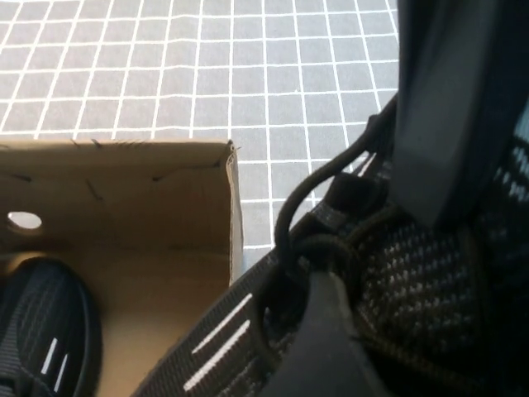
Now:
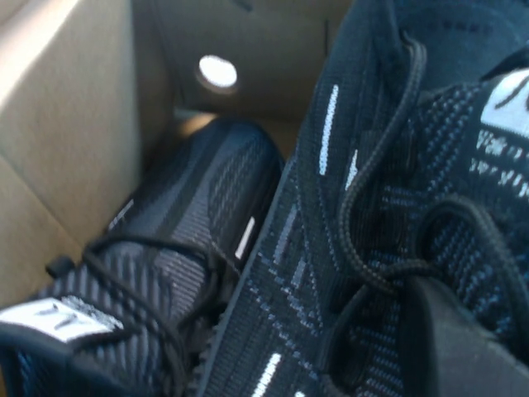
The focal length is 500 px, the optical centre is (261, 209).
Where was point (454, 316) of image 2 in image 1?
on the gripper
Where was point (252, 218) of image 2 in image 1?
[55, 339]
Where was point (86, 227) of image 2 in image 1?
out of view
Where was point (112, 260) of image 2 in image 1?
out of view
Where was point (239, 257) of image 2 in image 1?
[44, 373]
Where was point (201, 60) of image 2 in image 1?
[9, 215]
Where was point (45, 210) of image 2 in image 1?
out of view
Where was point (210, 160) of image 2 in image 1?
[18, 300]
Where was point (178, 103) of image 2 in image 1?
out of view
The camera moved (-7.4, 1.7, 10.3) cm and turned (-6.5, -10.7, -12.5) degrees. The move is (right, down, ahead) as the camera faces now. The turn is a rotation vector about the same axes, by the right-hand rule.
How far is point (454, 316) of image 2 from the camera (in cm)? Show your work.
Same point in image 1: it moves with the camera, so can't triangulate
Depth by eye ≈ 9.1 cm
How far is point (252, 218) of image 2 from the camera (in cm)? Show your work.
Same point in image 1: (55, 339)
Lens distortion: small
Corrected for the turn = (55, 339) rotated by (6.5, 10.7, 12.5) degrees = (144, 240)
Disparity in x = 144 − 252 = -108 px
Pixels from centre = 144 − 261 = -117 px
Depth = (focal length × move right − pixels from centre × move ahead) ÷ disparity = (500 × (-7.4) − (-117) × 10.3) ÷ (-108) = (-3700 − (-1205.1)) ÷ (-108) = -2494.9 ÷ (-108) = 23.1 cm
